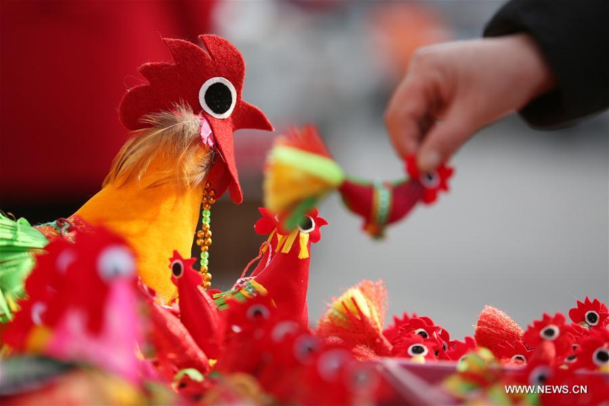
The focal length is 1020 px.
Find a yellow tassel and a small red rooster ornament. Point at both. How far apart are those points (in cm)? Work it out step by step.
Yellow tassel: at (298, 177), depth ~ 51.2 cm
Small red rooster ornament: at (325, 176), depth ~ 52.0 cm
Difference in the image plane ~ 1.4 cm
Depth difference = 52.0 - 51.2 = 0.8 cm
Straight-line distance = sqrt(difference in the image plane**2 + depth difference**2) = sqrt(1.4**2 + 0.8**2) = 1.6 cm
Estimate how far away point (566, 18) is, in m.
0.571
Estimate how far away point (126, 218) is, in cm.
71.6
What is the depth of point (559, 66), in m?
0.565
